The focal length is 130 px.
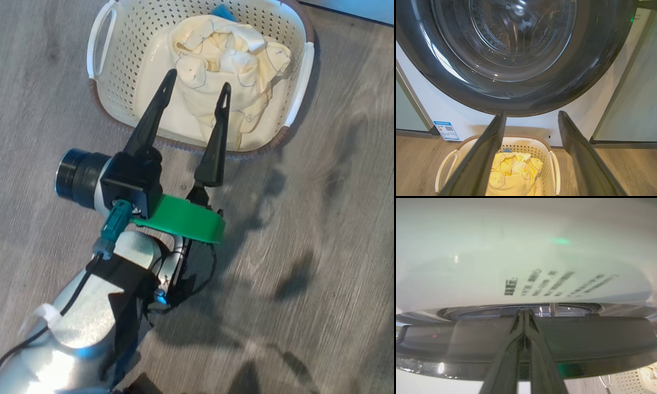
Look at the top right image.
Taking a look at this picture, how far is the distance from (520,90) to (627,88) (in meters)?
0.291

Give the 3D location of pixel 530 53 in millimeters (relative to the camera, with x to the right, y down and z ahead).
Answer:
(8, -108, 321)

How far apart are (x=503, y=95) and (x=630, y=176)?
0.549m

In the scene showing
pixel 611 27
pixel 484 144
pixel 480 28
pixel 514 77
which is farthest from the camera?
pixel 514 77

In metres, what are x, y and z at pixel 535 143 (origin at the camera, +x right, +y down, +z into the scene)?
(0.030, 0.149, 0.433)

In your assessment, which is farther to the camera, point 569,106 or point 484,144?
point 569,106

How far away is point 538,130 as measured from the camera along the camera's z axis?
1.598 feet

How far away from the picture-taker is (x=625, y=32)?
0.221 m

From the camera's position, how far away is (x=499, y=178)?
37.6cm

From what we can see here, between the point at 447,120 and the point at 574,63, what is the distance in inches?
18.22

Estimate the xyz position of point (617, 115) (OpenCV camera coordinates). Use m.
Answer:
(0.293, 0.057, 0.412)

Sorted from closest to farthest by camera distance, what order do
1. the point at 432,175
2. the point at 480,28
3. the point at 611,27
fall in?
the point at 611,27 → the point at 480,28 → the point at 432,175

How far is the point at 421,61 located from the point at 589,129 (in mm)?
530

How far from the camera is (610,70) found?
0.317 metres

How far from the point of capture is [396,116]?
0.499 m

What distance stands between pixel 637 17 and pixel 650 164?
57.8cm

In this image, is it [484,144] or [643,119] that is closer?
[484,144]

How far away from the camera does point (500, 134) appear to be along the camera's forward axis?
8.6 cm

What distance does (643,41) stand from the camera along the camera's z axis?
0.269 metres

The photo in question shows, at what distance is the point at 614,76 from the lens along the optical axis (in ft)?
1.074

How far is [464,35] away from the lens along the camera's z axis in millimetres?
312

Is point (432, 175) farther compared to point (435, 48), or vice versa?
point (432, 175)

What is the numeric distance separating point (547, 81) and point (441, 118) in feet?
1.335
